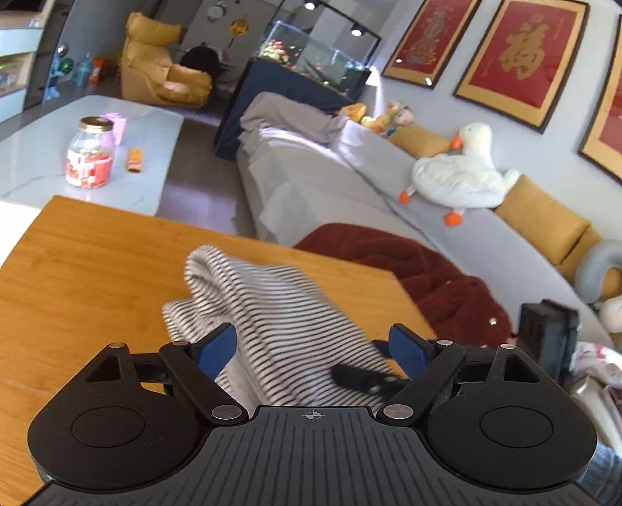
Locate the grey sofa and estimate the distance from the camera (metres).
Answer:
[311,174], 1.201 metres

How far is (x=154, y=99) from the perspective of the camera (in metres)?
1.559

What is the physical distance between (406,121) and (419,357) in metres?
1.941

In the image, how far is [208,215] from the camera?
140.6 centimetres

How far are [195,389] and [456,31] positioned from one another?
2.347 m

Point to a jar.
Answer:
[89, 153]

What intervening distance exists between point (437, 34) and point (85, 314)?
2468 mm

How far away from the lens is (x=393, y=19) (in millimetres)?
2031

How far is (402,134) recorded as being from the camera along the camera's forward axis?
63.39 inches

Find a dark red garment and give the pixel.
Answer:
[427, 272]

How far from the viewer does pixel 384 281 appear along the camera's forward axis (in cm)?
50.2

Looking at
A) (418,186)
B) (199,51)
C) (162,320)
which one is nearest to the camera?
(162,320)

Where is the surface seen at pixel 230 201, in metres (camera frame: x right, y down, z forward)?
(-0.471, -0.329, 1.628)

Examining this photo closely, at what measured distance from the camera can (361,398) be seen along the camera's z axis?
181mm

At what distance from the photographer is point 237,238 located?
394mm

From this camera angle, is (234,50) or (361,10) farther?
(234,50)

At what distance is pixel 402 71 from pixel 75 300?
2.422 meters

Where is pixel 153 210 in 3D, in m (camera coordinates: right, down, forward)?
(-0.334, -0.101, 0.544)

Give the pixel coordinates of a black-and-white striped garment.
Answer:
[279,311]

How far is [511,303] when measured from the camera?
34.34 inches

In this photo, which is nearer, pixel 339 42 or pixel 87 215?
pixel 87 215

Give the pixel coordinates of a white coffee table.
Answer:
(30,163)

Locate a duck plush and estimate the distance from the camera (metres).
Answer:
[463, 171], 1.144 metres
